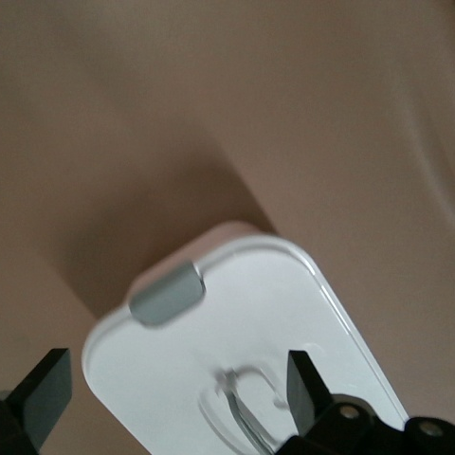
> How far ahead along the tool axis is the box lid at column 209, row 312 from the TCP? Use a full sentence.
For the fingertips to be even with the box lid at column 209, row 312, the arm must advance 15.0 centimeters.
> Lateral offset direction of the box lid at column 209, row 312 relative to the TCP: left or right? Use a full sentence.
To center on the box lid at column 209, row 312, the arm must translate right.
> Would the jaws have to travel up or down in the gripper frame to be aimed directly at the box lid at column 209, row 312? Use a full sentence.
To aim directly at the box lid at column 209, row 312, the end effector must shift, in its own frame, down.
